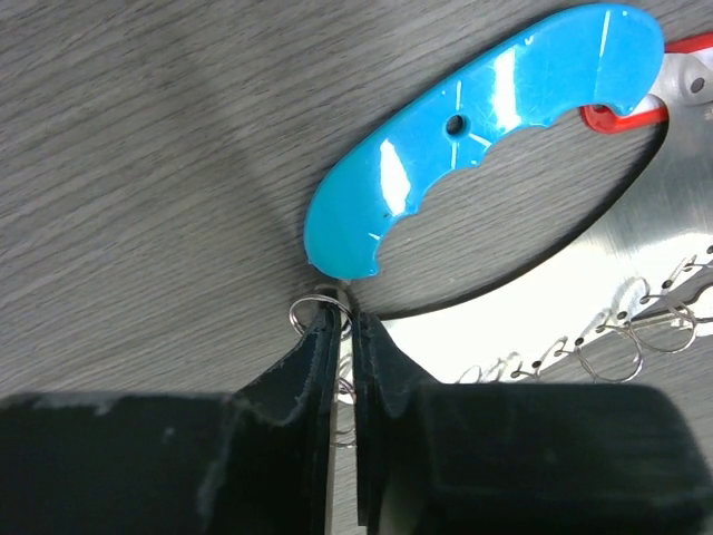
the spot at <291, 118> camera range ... 12 centimetres
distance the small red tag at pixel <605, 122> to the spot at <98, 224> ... 16 centimetres
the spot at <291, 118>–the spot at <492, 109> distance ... 6 centimetres
